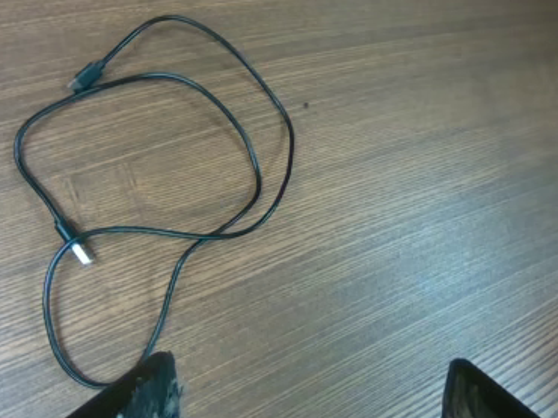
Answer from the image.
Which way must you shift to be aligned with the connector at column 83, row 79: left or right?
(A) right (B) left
(B) left
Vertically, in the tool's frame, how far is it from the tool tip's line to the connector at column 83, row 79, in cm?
0.6 cm up
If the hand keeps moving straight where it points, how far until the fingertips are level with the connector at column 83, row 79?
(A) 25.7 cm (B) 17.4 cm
(A) 25.7 cm
